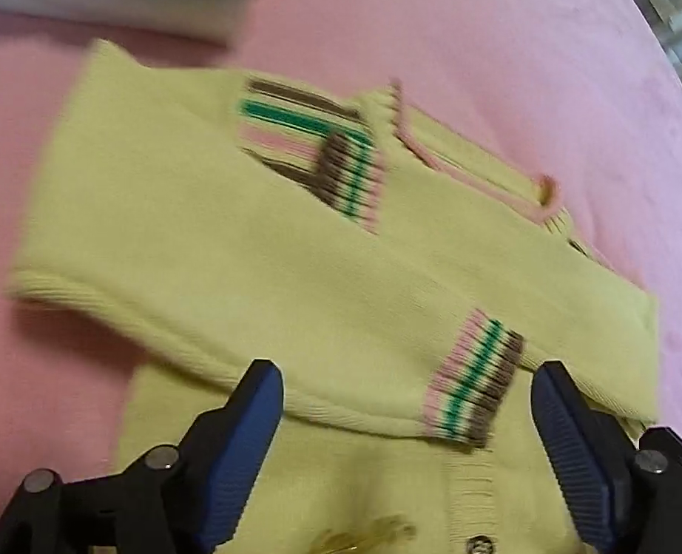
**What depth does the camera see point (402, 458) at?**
170 mm

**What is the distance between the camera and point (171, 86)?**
174 mm

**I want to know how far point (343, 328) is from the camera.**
168 mm

